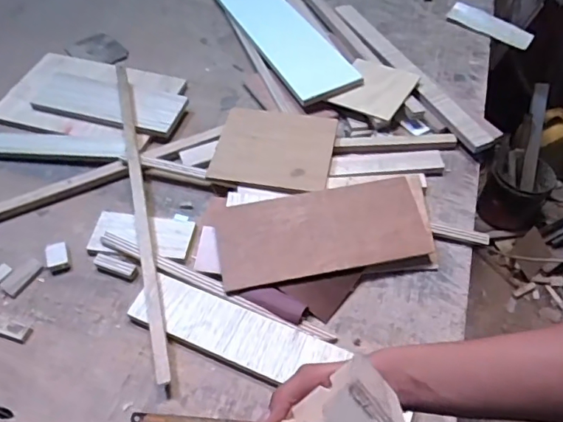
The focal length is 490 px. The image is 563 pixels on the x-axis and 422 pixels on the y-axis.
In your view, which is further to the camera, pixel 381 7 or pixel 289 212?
pixel 381 7

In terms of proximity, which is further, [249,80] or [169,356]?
[249,80]

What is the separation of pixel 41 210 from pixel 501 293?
1388 millimetres

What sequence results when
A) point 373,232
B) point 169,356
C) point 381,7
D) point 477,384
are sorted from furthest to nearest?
point 381,7
point 373,232
point 169,356
point 477,384

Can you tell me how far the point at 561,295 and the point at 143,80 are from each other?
1425mm

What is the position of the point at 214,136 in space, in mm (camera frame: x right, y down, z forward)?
(-127, -142, 937)

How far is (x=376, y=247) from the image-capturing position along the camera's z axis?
29.06 inches

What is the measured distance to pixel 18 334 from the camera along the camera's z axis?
2.289 feet

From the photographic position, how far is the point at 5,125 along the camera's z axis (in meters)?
0.977

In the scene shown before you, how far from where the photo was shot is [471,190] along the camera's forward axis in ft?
2.812

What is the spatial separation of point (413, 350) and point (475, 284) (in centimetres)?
128.9

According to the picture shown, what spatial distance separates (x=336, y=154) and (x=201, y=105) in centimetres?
31.3

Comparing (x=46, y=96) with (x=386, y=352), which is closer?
(x=386, y=352)

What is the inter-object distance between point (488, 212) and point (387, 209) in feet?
3.578

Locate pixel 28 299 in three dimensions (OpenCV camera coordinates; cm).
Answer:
(-37.5, 13.1, 73.3)

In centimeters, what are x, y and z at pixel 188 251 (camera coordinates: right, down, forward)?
(-14.7, 6.4, 78.4)

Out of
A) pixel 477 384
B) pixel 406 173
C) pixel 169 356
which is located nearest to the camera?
pixel 477 384

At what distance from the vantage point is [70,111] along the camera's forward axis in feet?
3.223

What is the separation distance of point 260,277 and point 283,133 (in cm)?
29.6

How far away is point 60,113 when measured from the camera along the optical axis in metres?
0.986

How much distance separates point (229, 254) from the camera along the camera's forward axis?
0.744 m

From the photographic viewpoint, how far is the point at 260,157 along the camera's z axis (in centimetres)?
85.9

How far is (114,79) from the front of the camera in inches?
39.74
